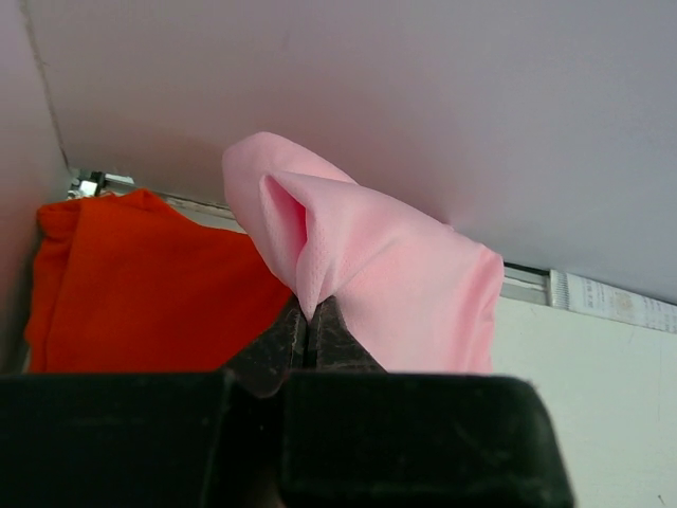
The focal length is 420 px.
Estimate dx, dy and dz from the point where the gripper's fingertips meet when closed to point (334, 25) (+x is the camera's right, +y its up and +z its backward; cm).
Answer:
(0.7, 11.4, -2.3)

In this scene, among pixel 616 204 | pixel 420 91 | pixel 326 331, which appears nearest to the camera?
pixel 326 331

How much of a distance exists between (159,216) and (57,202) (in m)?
0.062

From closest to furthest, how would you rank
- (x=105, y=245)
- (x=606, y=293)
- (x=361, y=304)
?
1. (x=361, y=304)
2. (x=105, y=245)
3. (x=606, y=293)

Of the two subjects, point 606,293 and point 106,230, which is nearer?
point 106,230

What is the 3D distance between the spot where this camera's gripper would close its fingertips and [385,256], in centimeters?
4.0

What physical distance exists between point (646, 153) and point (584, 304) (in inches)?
9.83

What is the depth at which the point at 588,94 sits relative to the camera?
20.5 cm

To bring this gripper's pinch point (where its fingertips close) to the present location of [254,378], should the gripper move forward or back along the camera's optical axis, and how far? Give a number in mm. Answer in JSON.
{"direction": "back", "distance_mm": 74}

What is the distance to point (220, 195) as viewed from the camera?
1.011 ft

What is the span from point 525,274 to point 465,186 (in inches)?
7.69

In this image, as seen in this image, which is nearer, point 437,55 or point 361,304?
point 361,304

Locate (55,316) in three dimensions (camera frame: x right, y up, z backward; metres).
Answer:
(-0.149, -0.032, -0.223)

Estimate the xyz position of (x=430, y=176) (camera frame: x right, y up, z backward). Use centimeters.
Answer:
(6.7, 5.5, -28.0)

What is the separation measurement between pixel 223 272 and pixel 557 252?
0.321 metres

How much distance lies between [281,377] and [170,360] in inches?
7.22

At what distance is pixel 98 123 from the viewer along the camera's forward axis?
0.769 ft

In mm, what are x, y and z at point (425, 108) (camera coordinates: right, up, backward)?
(50, 79, -218)

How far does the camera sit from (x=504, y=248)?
0.396 m

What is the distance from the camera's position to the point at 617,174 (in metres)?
0.271

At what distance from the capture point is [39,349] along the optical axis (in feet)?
0.722

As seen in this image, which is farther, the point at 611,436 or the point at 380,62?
the point at 611,436

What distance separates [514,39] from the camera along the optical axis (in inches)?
6.95

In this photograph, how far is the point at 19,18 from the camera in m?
0.170

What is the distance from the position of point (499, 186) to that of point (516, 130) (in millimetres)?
62

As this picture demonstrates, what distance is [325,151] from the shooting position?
0.257m

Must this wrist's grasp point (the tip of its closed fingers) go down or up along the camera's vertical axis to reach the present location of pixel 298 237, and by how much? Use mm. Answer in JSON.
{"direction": "up", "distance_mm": 23}
